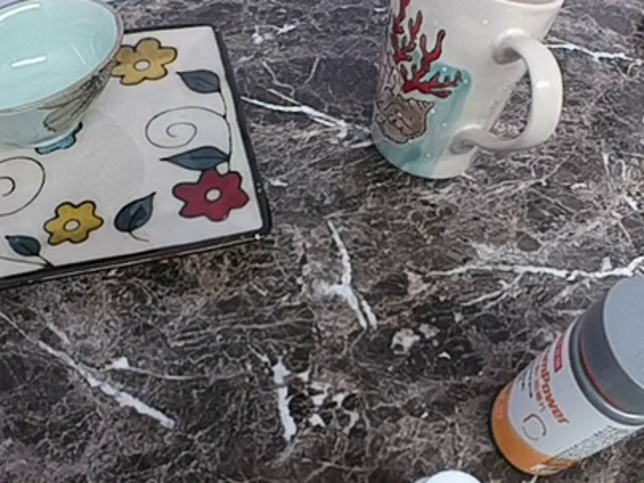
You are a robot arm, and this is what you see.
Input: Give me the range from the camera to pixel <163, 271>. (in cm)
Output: about 28 centimeters
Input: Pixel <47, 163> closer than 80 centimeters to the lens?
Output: yes
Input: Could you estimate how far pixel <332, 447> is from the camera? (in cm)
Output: about 24 centimeters
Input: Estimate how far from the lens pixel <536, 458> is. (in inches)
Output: about 9 inches
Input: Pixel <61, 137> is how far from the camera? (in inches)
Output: about 12 inches
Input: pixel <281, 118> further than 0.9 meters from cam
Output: no
